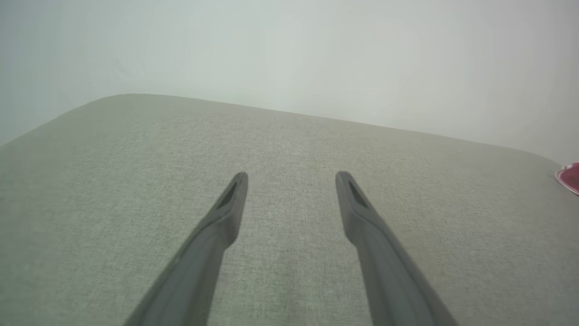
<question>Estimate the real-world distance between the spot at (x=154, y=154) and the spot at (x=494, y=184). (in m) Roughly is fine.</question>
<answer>around 0.46 meters</answer>
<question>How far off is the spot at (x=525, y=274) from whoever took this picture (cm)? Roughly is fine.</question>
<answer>around 19 centimeters</answer>
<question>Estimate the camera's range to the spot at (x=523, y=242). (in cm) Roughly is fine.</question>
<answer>around 22 centimeters</answer>
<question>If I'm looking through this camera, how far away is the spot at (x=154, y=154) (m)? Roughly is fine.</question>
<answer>around 0.26 meters</answer>
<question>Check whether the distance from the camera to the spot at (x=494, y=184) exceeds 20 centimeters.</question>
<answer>yes</answer>
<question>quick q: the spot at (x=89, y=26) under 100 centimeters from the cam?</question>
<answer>yes</answer>
